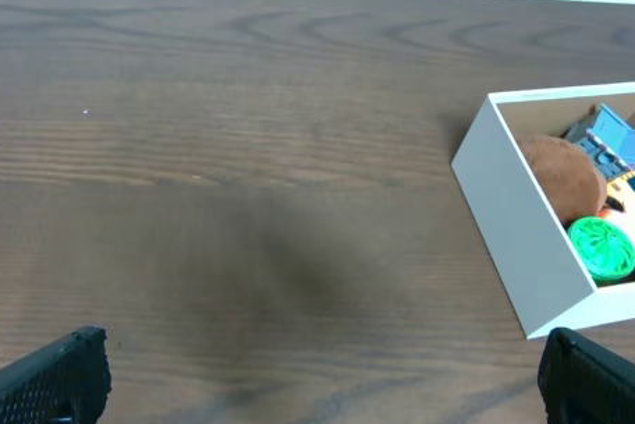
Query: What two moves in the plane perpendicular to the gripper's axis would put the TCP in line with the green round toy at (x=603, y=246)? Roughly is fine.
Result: right: 22cm / down: 12cm
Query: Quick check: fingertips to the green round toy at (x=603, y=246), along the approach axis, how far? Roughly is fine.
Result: 22cm
